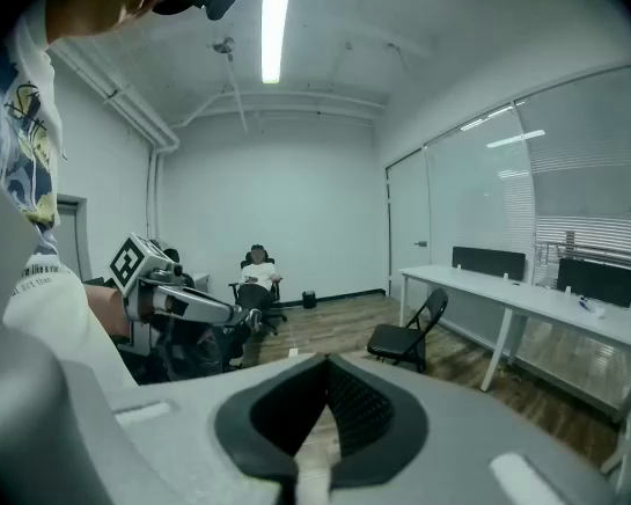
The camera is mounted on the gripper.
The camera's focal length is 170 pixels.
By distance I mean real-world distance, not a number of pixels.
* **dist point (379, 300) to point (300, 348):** 5.7 ft
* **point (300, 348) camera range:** 5.6 ft
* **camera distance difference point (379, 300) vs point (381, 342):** 5.8 ft
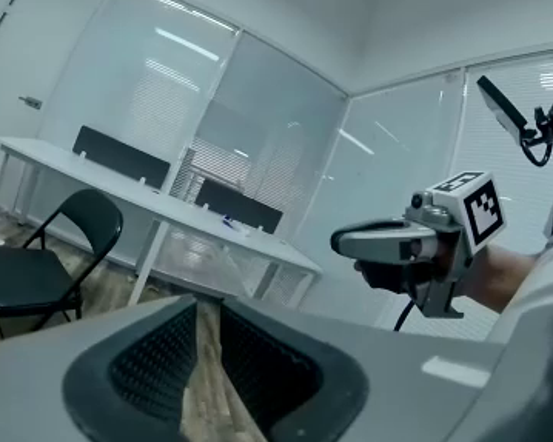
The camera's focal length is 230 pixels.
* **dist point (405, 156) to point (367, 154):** 1.2 ft
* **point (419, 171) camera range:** 4.7 ft
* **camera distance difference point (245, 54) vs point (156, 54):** 1.0 ft
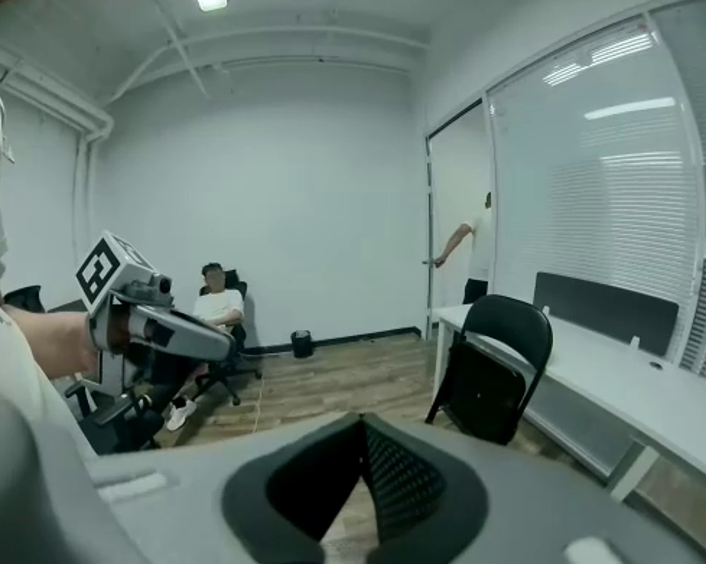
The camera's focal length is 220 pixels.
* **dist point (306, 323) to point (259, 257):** 2.9 ft
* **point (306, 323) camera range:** 7.8 ft
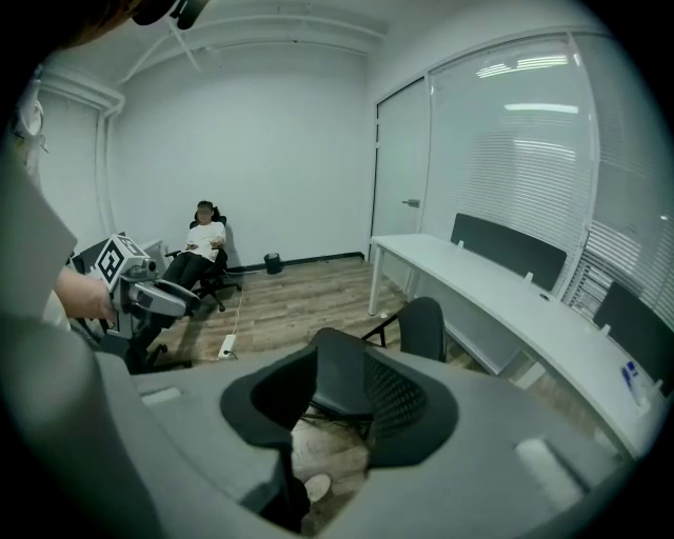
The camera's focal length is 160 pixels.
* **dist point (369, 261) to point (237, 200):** 6.9 ft
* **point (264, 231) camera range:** 6.7 ft
